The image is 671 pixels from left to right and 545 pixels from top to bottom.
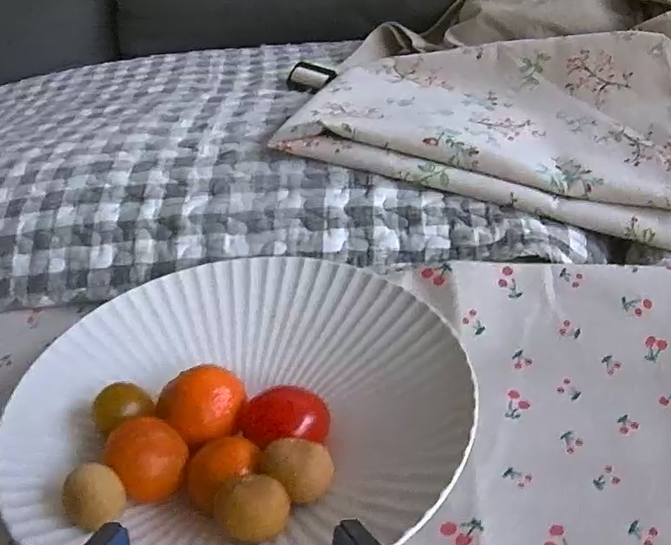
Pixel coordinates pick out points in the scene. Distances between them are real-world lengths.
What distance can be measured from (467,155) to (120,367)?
248mm

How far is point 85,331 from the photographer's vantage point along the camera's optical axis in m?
0.314

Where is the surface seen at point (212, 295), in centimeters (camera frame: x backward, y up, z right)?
(-34.0, -1.2, -6.7)

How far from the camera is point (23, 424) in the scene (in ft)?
0.850

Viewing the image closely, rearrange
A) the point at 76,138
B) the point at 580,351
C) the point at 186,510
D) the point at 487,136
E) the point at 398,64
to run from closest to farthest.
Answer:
the point at 186,510
the point at 580,351
the point at 487,136
the point at 76,138
the point at 398,64

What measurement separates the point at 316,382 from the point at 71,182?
0.256m

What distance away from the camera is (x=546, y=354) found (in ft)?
1.049

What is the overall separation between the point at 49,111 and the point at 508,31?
491 mm

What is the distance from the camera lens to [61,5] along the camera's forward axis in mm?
820

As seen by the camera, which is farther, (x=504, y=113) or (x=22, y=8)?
(x=22, y=8)

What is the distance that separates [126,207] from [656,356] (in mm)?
342

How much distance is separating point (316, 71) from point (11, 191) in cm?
30.9

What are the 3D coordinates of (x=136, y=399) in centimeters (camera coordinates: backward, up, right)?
(-26.5, -5.6, -8.8)

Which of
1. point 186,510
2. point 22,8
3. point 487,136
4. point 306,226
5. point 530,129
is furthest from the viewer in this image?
point 22,8

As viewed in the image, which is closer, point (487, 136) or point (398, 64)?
point (487, 136)

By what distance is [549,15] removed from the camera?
0.548 metres

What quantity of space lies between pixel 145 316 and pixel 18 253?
5.68 inches

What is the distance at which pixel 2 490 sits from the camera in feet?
0.721

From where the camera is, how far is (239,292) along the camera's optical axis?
1.119 feet

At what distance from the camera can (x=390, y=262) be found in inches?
14.62

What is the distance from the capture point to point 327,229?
1.267ft

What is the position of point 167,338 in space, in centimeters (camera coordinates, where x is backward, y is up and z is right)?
(-32.5, -3.4, -8.9)

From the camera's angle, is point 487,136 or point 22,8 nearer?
point 487,136
